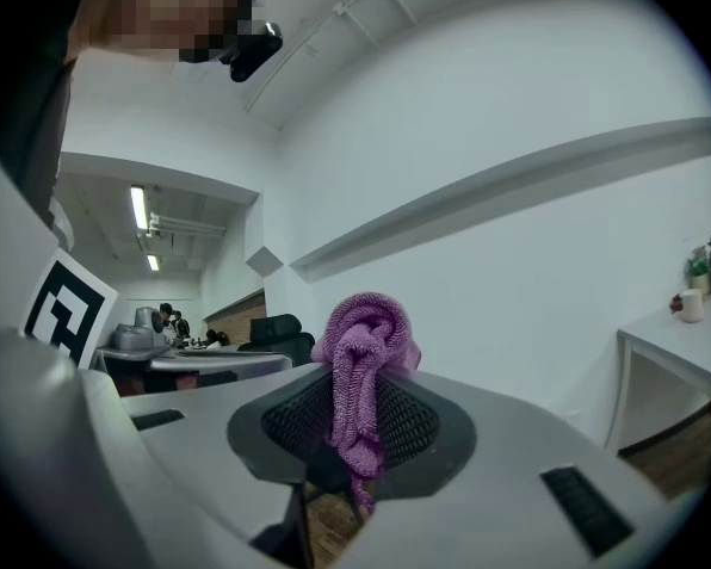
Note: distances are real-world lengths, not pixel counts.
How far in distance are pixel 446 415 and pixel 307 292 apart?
1.44 meters

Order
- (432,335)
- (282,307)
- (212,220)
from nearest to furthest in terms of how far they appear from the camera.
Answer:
1. (432,335)
2. (282,307)
3. (212,220)

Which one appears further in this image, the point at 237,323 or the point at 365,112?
the point at 237,323

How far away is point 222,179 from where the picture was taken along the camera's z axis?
3.595ft

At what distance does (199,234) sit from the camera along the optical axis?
2.69 metres

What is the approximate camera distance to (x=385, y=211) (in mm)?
827

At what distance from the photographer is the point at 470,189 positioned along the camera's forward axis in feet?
2.21

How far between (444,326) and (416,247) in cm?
41.6

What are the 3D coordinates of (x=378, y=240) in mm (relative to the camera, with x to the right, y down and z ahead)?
(137, -260, 1036)

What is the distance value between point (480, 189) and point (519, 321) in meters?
0.61

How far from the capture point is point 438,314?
0.82 m

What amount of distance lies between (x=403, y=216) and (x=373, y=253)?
0.28 metres

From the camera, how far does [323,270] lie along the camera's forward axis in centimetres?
133.7

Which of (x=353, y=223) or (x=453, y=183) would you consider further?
(x=353, y=223)

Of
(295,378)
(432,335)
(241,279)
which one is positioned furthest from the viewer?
(241,279)

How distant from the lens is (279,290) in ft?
4.54

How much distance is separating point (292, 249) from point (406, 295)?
892 millimetres

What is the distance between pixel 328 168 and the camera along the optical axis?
1.08 m

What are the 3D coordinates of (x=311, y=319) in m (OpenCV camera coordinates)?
(-0.348, 0.278, 1.414)

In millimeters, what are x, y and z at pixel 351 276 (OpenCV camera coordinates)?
(-28, -54, 1170)

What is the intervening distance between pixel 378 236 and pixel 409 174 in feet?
1.28

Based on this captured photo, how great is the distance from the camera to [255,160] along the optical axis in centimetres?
134.1

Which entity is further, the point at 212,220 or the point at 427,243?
the point at 212,220
